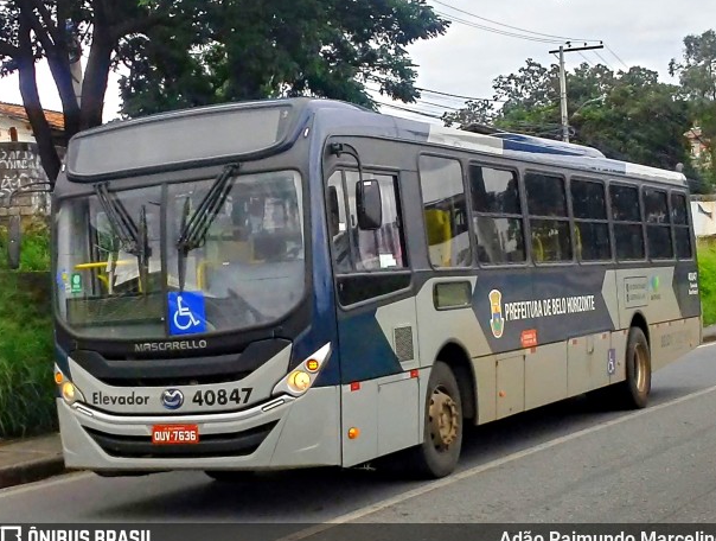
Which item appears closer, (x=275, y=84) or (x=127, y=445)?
(x=127, y=445)

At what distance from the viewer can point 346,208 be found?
8.45m

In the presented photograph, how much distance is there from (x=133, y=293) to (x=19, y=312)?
5589 mm

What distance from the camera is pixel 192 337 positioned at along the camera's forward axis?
26.3 feet

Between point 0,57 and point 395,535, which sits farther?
point 0,57

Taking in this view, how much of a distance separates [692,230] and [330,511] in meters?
9.89

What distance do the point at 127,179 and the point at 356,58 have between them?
9174 mm

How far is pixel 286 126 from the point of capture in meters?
8.29

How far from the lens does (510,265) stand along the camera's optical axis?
1103 centimetres

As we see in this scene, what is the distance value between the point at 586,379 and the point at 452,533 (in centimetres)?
540

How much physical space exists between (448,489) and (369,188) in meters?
2.43

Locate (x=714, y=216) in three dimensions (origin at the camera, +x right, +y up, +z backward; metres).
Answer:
(15.18, 2.30, -50.21)

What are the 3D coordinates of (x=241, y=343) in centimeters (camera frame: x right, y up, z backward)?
(-79, -49, -793)

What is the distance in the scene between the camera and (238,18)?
15257 mm

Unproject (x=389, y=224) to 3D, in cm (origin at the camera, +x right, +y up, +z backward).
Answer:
(24, 35, -914)

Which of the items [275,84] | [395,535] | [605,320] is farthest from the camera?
[275,84]

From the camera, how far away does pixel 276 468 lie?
790 cm

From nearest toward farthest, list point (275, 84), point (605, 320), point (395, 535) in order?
point (395, 535) → point (605, 320) → point (275, 84)

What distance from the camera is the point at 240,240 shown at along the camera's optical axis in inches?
321

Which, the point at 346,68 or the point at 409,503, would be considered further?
the point at 346,68

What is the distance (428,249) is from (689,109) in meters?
56.9

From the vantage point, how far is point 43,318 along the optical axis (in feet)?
45.6

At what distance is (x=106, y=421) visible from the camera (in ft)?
27.1
